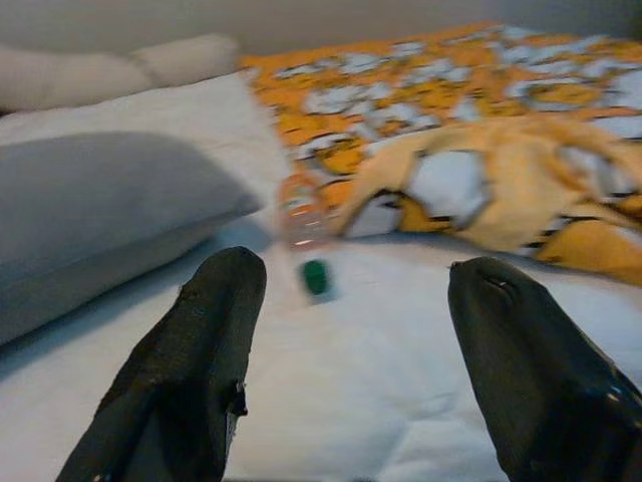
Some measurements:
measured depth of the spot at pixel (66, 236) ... 0.348 meters
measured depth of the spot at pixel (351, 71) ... 0.995 meters
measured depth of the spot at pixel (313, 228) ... 0.456 meters
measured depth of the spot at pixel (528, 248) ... 0.383 meters
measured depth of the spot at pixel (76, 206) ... 0.359 meters
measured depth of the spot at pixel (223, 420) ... 0.069 meters
